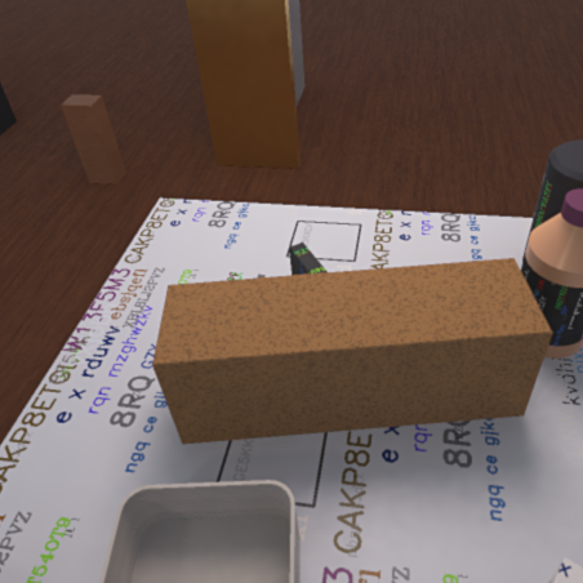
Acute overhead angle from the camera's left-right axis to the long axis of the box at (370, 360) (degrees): 2
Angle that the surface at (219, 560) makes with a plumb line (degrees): 90
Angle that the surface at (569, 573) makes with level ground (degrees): 0
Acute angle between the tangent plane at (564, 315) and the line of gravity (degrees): 0
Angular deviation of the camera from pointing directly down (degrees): 47
